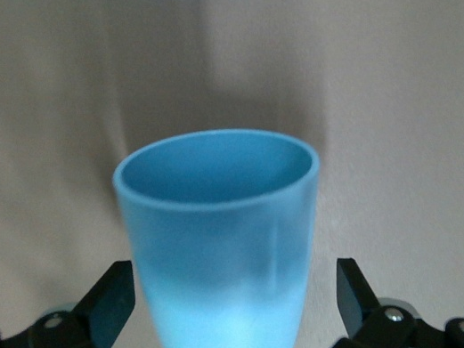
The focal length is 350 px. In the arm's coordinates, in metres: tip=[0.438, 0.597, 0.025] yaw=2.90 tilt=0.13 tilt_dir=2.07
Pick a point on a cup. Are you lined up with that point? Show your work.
Cup: pixel (216, 229)
Spot straight below the gripper: (235, 265)
Error right in the image ≈ -0.006 m
Error up in the image ≈ 0.041 m
Image right, in the arm's axes = (cos(yaw), sin(yaw)) = (cos(2.90), sin(2.90)) = (-0.971, 0.239)
Image up, in the arm's axes = (-sin(yaw), cos(yaw)) = (-0.239, -0.971)
Move = error right × image right + error up × image up = -0.006 × (-0.971, 0.239) + 0.041 × (-0.239, -0.971) = (-0.004, -0.041) m
New position = tip + move = (0.438, 0.597) + (-0.004, -0.041) = (0.434, 0.556) m
Length of the move = √((-0.004)² + (-0.041)²) = 0.041 m
Lined up (within 0.02 m)? 0.041 ≥ 0.02, so no
